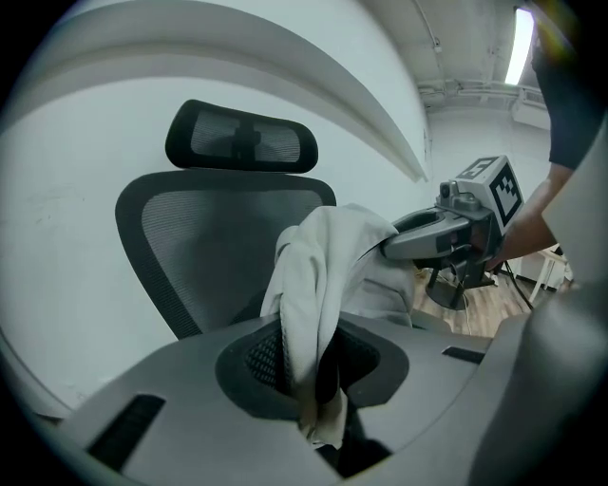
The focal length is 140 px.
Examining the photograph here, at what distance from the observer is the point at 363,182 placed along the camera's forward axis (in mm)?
788

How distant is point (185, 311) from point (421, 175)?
9.692 ft

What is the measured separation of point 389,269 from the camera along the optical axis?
145 millimetres

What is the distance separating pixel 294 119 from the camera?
0.424 m

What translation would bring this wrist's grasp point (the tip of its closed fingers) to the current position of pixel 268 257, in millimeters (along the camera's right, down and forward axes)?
(-101, -13, 243)

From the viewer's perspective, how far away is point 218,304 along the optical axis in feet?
0.882

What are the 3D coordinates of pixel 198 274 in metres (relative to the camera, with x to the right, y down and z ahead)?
(-0.212, 0.065, 0.242)

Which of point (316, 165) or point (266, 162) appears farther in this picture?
point (316, 165)

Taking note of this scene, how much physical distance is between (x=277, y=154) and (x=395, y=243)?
346 mm

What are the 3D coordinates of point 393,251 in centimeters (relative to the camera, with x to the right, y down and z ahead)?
(9.4, 1.0, 13.8)

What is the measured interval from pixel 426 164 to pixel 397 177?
4.356 feet

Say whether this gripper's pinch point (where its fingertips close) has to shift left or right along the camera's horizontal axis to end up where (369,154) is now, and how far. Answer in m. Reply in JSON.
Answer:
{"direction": "right", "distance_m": 0.395}

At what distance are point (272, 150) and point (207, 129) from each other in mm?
160

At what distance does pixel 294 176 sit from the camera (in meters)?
0.371

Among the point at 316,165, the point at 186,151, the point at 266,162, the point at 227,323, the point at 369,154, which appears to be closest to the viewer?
the point at 186,151

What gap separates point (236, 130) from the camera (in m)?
0.262

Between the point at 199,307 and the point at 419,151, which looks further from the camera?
the point at 419,151

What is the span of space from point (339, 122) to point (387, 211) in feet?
2.756

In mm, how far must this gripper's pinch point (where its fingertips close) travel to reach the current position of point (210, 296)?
262

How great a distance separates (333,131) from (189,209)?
0.654 meters

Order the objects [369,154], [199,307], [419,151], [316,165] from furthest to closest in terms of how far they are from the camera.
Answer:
[419,151] > [369,154] > [316,165] > [199,307]

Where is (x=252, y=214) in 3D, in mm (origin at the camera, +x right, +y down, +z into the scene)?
(-121, -64, 313)

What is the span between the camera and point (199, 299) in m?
0.243

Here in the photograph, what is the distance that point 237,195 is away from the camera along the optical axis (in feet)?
0.931

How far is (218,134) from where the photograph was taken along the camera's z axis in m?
0.235

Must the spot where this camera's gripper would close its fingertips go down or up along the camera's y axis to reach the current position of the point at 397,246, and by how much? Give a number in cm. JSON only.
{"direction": "up", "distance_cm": 4.9}

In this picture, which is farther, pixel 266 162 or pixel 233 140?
pixel 266 162
